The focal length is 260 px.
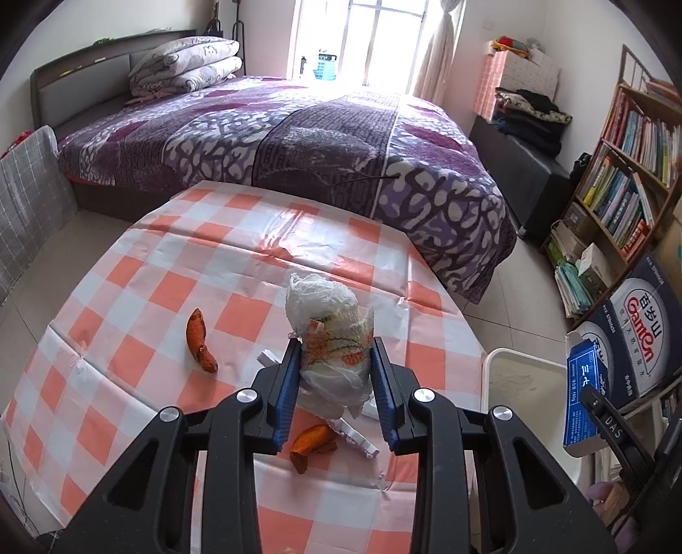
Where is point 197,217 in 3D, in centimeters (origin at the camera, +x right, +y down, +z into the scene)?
(-23.5, -11.0, 39.4)

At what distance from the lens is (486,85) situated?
1.366m

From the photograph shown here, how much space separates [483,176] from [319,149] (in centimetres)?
37.7

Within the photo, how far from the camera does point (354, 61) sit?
5.724 feet

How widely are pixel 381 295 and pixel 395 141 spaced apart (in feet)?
1.344

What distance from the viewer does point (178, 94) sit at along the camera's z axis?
39.98 inches

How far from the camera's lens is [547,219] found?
0.880 m

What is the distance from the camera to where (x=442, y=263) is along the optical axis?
49.3 centimetres

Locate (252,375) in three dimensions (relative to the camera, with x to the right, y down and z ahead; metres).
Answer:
(-0.087, 0.097, 0.253)

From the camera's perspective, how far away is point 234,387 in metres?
0.241

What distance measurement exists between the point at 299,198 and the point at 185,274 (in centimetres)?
25.5

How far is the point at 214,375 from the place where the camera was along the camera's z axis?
0.805ft

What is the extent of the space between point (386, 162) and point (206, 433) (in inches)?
19.65

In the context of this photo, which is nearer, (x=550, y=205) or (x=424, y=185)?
(x=424, y=185)

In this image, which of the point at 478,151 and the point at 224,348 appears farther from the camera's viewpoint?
the point at 478,151

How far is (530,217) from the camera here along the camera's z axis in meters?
0.924

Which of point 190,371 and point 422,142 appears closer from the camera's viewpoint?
point 190,371
